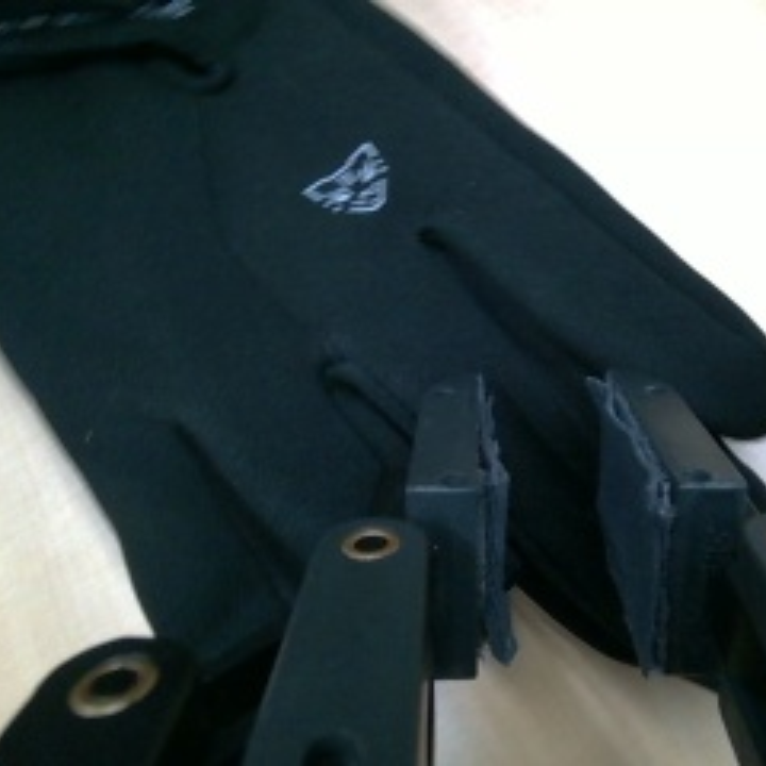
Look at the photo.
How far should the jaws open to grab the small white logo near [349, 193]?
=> 0.015 m
